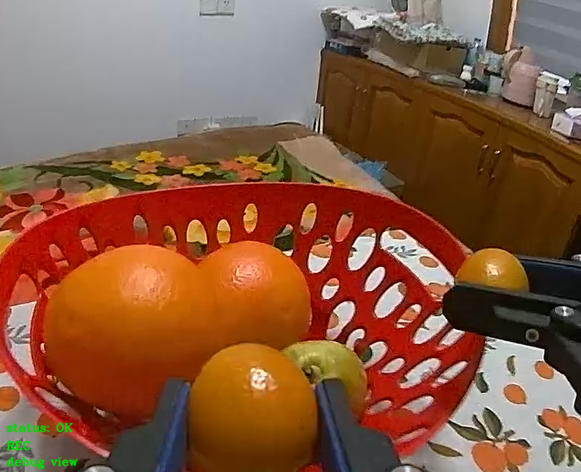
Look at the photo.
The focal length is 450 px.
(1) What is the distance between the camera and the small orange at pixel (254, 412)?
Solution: 10 centimeters
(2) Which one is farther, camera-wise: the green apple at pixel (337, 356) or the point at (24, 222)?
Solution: the point at (24, 222)
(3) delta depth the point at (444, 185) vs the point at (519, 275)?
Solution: 154 centimeters
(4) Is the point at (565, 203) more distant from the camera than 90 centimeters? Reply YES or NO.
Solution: YES
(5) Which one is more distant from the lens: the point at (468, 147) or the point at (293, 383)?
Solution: the point at (468, 147)
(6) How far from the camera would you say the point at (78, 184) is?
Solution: 111 centimeters
